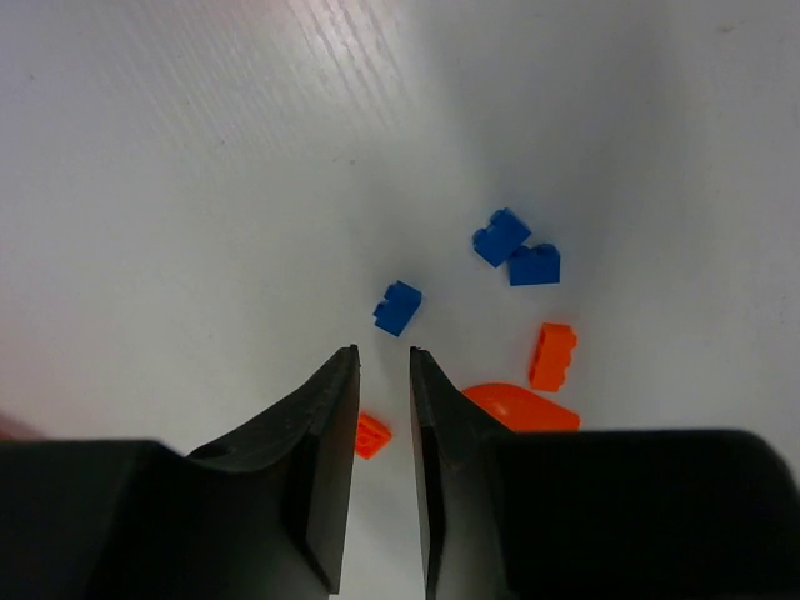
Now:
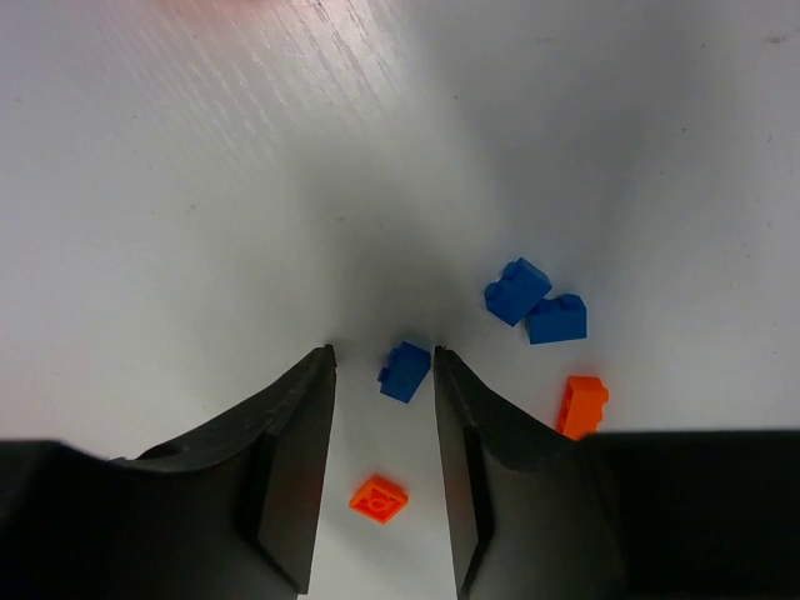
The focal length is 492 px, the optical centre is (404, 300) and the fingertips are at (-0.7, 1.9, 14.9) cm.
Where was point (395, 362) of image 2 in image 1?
[389, 298]
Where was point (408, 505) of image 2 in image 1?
[390, 443]
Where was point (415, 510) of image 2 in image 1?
[396, 451]
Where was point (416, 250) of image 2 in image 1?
[417, 193]
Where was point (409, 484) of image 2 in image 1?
[393, 421]
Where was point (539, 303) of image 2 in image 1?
[519, 247]
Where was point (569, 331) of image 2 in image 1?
[544, 276]
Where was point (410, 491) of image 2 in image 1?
[393, 429]
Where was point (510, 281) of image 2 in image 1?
[496, 227]
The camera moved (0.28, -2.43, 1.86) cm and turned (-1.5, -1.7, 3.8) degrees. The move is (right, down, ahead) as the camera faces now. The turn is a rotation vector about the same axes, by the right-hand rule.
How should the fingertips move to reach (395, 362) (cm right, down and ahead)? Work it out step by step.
Same point in image 1: (389, 298)
Lens distortion: small
Corrected for the turn = (389, 298) rotated by (1.5, 1.7, -3.8) degrees = (403, 286)
Parallax in y = 286 - 362 = -76 px
Pixels from centre = 286 - 300 = -14 px
Depth = (focal length * move down - pixels from centre * move ahead) / parallax = (492 * (-2.43) - (-14) * 1.86) / (-76) = (-1195.56 - (-26.04)) / (-76) = -1169.52 / (-76) = 15.4 cm
Right of the camera = (x - centre x) * depth / focal length = (395 - 404) * 15.4 / 492 = -0.3 cm
Down from the camera = (y - centre y) * depth / focal length = (362 - 300) * 15.4 / 492 = 1.9 cm
Offset = (right, down, depth) - fingertips = (-0.3, 1.9, 15.4) - (-0.7, 1.9, 14.9) = (0.4, 0.0, 0.5) cm
Is that point where the fingertips would close? yes
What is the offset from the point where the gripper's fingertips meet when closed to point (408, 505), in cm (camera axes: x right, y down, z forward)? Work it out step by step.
Same point in image 1: (390, 443)
Lens distortion: small
Corrected for the turn = (390, 443) rotated by (1.5, 1.7, -3.8) degrees = (414, 429)
Parallax in y = 429 - 505 = -76 px
Pixels from centre = 429 - 300 = 129 px
Depth = (focal length * move down - pixels from centre * move ahead) / parallax = (492 * (-2.43) - 129 * 1.86) / (-76) = (-1195.56 - 239.94) / (-76) = -1435.5 / (-76) = 18.9 cm
Right of the camera = (x - centre x) * depth / focal length = (408 - 404) * 18.9 / 492 = 0.2 cm
Down from the camera = (y - centre y) * depth / focal length = (505 - 300) * 18.9 / 492 = 7.9 cm
Offset = (right, down, depth) - fingertips = (0.2, 7.9, 18.9) - (-0.7, 1.9, 14.9) = (0.9, 6.0, 4.0) cm
Is that point where the fingertips would close? no
